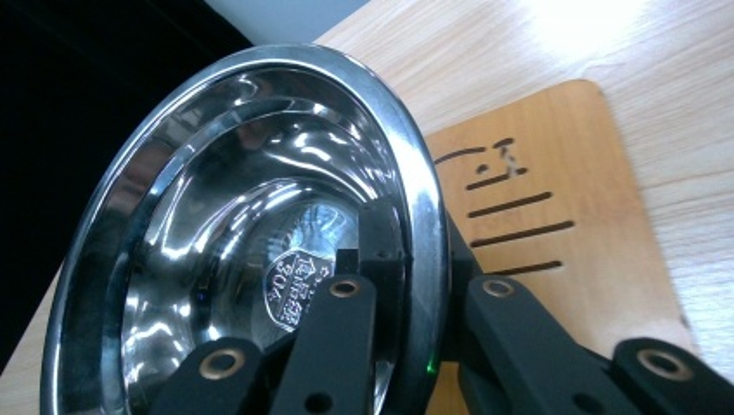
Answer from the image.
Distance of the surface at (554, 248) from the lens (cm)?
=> About 14.2 cm.
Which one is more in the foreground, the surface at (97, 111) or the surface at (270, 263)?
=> The surface at (270, 263).
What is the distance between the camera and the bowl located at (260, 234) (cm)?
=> About 18.6 cm.
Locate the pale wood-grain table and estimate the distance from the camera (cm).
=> (483, 52), 22.2 cm
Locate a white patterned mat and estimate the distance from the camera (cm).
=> Not in the image.
